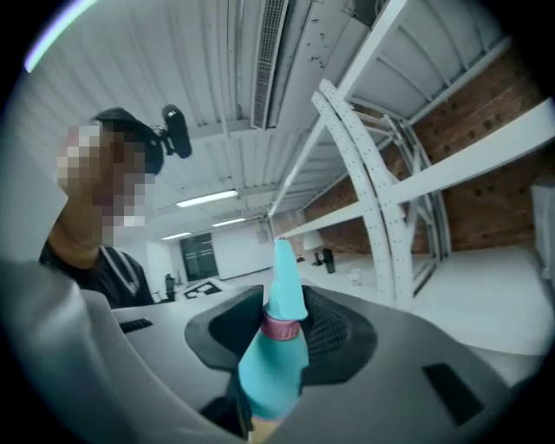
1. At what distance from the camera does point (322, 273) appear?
1.05 metres
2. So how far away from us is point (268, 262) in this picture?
6.67 metres
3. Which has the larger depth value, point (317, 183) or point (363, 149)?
point (317, 183)
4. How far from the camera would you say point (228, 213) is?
5.06 metres
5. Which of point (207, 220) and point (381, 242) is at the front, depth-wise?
point (381, 242)
